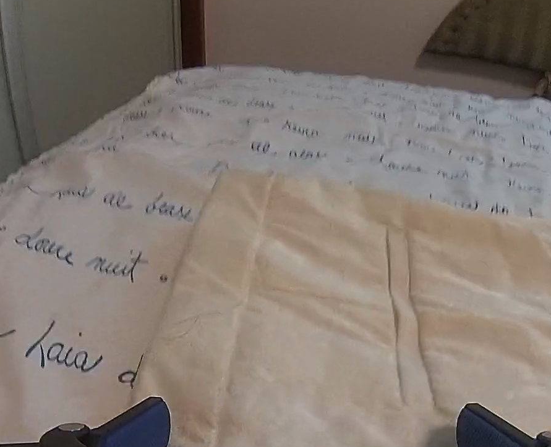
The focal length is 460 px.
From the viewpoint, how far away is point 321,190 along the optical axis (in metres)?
0.272

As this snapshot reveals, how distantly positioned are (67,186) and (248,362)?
223mm

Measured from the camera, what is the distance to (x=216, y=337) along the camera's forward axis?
186 mm

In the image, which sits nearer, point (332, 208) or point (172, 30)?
point (332, 208)

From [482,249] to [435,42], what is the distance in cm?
128.7

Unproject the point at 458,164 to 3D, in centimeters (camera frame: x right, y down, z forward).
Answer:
(16.6, -5.8, 40.1)

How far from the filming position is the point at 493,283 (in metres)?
0.229

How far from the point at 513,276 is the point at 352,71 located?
1.346 meters

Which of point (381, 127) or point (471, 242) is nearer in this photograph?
point (471, 242)

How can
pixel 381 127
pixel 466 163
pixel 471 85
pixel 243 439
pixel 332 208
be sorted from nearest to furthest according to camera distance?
pixel 243 439, pixel 332 208, pixel 466 163, pixel 381 127, pixel 471 85

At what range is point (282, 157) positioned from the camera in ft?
1.263

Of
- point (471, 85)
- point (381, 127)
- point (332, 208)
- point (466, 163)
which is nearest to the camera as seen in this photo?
point (332, 208)

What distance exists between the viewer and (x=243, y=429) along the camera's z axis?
151 mm

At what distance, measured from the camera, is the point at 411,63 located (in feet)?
4.591

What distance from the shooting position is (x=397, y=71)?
4.679 feet

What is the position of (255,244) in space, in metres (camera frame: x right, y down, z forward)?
(-0.011, 0.011, 0.238)

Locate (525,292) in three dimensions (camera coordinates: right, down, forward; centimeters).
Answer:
(13.6, 3.4, 22.4)

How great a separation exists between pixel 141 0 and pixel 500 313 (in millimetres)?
1300

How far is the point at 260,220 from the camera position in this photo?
0.829 feet

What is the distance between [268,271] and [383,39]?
136.3cm

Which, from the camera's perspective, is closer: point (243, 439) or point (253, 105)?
point (243, 439)

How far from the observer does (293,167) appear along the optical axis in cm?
36.6

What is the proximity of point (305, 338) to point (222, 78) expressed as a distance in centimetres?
52.4
